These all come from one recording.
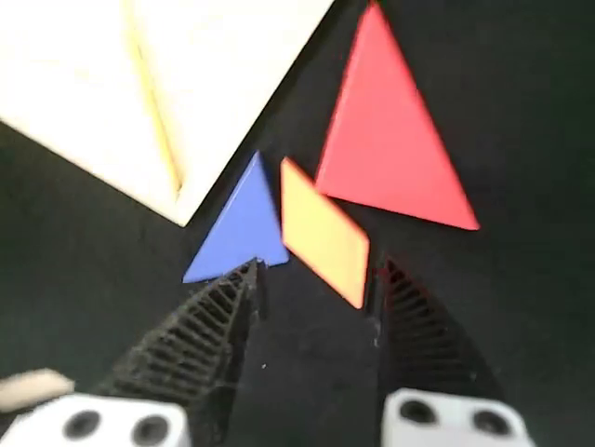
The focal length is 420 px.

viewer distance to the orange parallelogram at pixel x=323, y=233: 18 cm.
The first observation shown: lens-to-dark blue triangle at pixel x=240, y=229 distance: 17 cm.
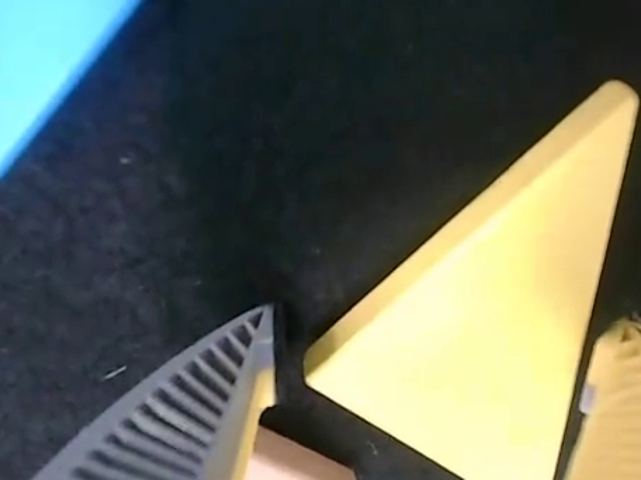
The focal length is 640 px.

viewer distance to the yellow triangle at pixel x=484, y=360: 11 cm.
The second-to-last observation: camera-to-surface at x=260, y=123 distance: 16 cm.
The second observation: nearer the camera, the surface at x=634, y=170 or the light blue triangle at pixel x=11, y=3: The light blue triangle at pixel x=11, y=3.
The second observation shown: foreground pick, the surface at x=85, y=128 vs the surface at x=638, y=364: The surface at x=85, y=128.
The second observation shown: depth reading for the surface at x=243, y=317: 10 cm.
